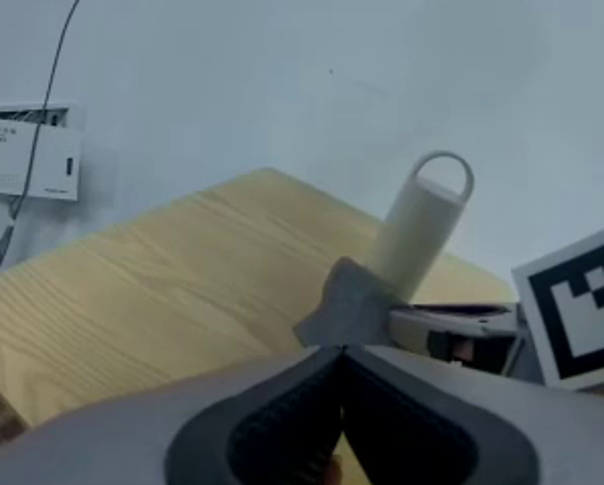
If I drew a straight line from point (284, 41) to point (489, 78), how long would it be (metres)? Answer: 0.432 metres
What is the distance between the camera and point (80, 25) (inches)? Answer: 22.9 inches
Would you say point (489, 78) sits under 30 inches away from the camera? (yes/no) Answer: yes
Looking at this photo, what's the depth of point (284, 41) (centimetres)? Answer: 56.5 centimetres
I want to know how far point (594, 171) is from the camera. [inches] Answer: 17.8 inches
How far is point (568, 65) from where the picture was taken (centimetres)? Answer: 39.3 centimetres
